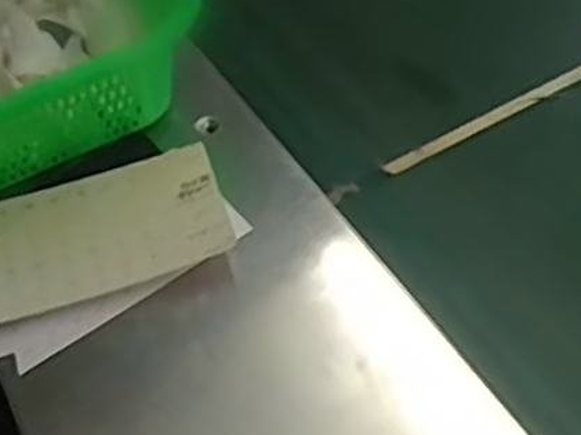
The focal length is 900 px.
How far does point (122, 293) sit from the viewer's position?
55.1cm

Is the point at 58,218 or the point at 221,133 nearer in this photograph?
the point at 58,218

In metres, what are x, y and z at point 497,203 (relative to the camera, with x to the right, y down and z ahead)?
(0.140, -0.010, 0.626)

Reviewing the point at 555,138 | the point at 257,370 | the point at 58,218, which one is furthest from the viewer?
the point at 555,138

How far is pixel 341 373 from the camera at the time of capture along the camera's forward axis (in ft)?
1.697

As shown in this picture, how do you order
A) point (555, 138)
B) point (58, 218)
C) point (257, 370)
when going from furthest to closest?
1. point (555, 138)
2. point (58, 218)
3. point (257, 370)

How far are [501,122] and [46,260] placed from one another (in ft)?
1.120

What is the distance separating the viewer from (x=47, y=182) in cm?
61.7

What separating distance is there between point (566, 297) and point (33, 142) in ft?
1.165

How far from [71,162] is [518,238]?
0.309 metres

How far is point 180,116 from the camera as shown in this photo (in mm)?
676

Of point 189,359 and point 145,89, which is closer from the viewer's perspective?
point 189,359

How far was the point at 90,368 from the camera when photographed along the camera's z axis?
53.6cm

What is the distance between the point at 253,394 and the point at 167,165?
0.172 metres

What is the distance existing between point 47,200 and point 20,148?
0.043 meters

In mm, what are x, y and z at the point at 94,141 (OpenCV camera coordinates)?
(-138, -53, 621)

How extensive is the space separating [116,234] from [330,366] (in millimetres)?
160

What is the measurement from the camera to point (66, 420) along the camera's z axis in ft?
1.700

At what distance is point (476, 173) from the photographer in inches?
25.36

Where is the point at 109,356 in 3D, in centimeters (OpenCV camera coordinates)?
(-10.9, 8.4, 53.9)

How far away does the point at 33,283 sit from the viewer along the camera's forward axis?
1.788ft

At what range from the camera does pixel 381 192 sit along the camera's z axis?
24.97 inches

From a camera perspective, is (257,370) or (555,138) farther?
(555,138)
